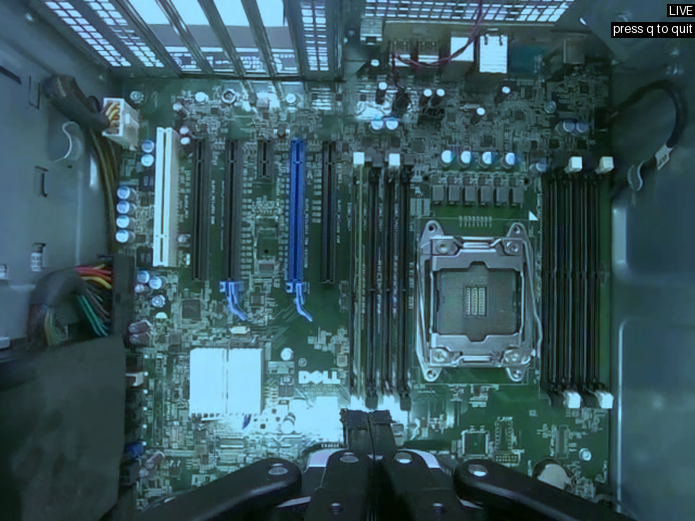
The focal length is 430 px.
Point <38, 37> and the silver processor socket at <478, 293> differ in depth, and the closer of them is point <38, 37>.
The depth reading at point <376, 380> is 28 centimetres.
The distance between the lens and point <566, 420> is 28 centimetres.
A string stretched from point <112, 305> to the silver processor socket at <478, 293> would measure 23 centimetres.
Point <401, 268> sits 28 centimetres from the camera.
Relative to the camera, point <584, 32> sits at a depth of 26 centimetres.
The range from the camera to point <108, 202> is 28 centimetres.
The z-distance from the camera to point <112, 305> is 25 centimetres.
